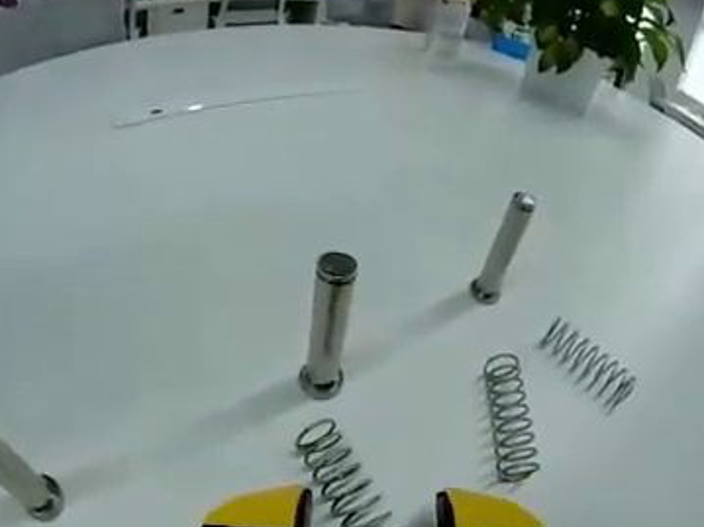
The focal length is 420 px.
**Question:** Please tell me the depth of the spot at (673, 149) as seen from the camera. Give it in mm. Leave out the unit.
**Answer:** 699

**Question:** Depth estimate for the spot at (452, 390), please. Give it in mm. Leave out the unit.
**Answer:** 158

**Question:** depth of the spot at (210, 63)
Give it in mm. Leave out the unit.
**Answer:** 536

**Question:** Can you measure the spot at (557, 59) to the spot at (452, 390)? Give it in mm. Leave out the unit.
**Answer:** 650

**Question:** Checking: how far is the spot at (210, 63) from the spot at (393, 175)? Give it in mm. Leave out the unit.
**Answer:** 409

**Question:** What is the distance between the spot at (97, 294) and the spot at (322, 416), measured point to point? Give it in mm. Leave out the unit.
**Answer:** 124

